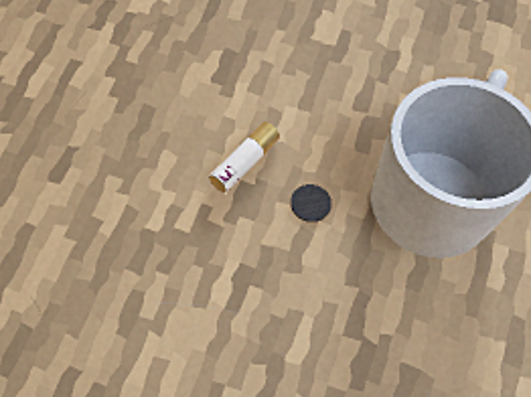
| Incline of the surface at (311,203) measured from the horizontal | 0° |
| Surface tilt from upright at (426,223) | 3° |
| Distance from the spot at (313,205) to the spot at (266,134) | 0.05 metres |
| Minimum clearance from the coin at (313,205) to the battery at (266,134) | 0.03 metres |
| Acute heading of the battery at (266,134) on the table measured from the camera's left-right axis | 51° |
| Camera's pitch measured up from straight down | 28° |
